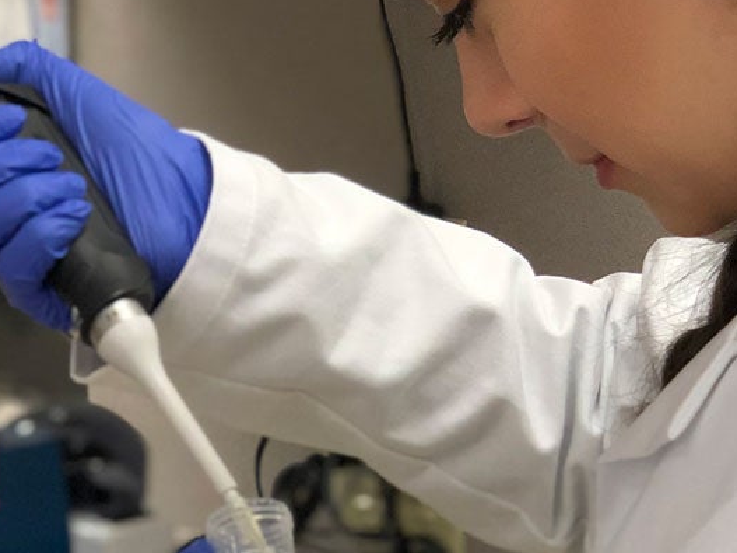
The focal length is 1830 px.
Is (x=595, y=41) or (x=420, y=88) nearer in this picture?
(x=595, y=41)

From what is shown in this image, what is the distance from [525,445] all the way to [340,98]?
1.71 feet

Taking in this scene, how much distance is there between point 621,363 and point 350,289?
183 mm

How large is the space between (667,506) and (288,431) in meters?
0.27

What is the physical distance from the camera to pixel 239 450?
1141 millimetres

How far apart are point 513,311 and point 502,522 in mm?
143

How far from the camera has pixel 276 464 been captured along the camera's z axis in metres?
1.21

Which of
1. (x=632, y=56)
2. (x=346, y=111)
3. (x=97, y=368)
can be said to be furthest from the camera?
(x=346, y=111)

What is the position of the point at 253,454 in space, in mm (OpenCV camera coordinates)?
(-72, 112, 1158)

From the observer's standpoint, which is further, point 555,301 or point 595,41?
point 555,301

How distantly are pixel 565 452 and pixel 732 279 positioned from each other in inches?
6.3

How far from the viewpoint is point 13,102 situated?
95 centimetres

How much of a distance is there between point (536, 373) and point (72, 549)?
2.38 feet

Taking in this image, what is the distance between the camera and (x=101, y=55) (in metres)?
1.69

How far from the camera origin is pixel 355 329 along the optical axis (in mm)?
1039

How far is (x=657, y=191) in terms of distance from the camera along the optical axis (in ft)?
3.03

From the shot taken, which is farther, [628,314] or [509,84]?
[628,314]

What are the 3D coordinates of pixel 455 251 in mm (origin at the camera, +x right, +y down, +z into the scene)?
(51, -15, 1080)

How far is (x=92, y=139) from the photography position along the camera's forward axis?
3.18ft

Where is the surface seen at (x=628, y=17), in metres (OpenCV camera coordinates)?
(0.12, -0.12, 0.84)

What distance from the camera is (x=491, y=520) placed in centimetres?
114

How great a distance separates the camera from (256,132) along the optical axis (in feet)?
5.19

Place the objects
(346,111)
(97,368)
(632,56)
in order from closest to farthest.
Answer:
1. (632,56)
2. (97,368)
3. (346,111)
